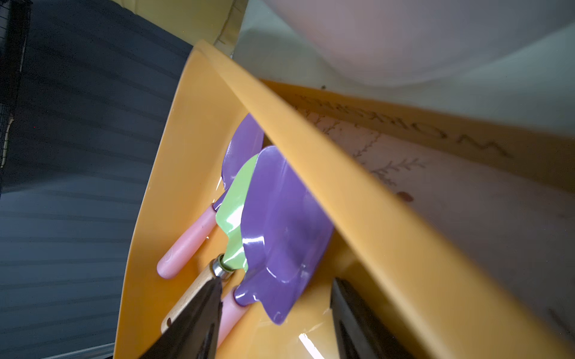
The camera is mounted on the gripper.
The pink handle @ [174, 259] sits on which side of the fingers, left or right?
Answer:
It's left for the pink handle @ [174, 259].
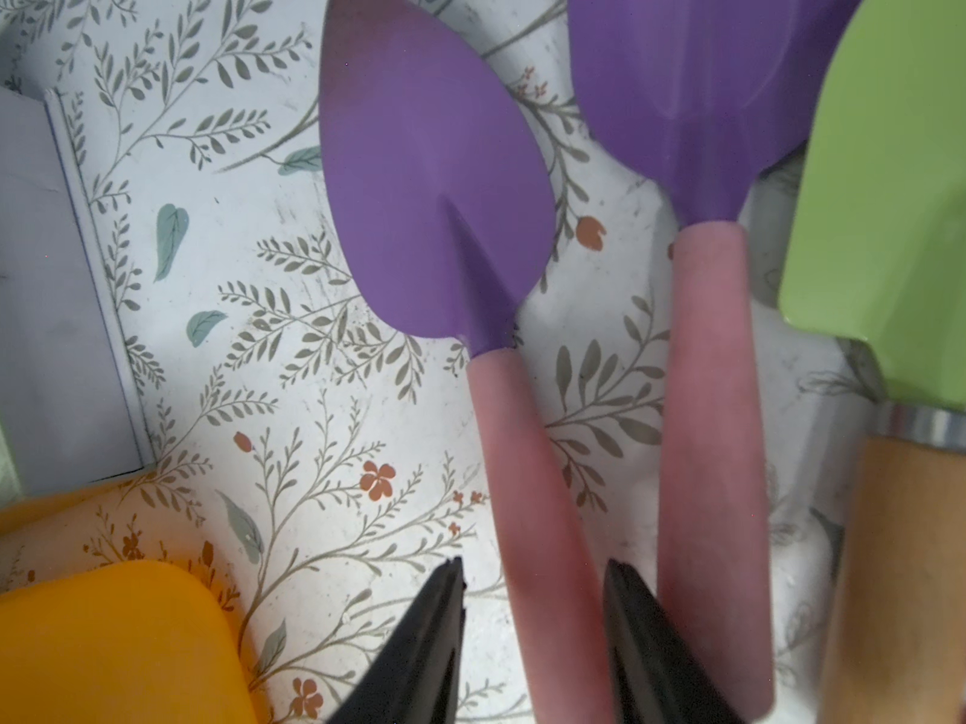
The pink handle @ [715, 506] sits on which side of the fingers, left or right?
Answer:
It's right for the pink handle @ [715, 506].
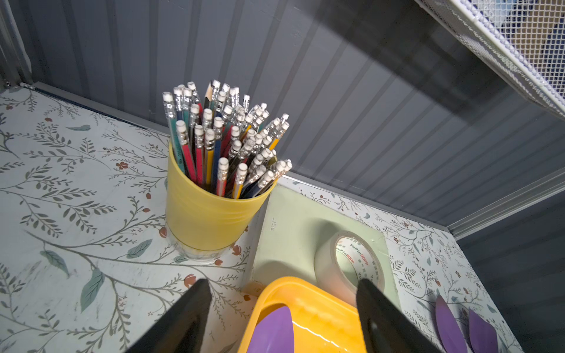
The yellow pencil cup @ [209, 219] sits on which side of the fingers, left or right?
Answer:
It's left for the yellow pencil cup @ [209, 219].
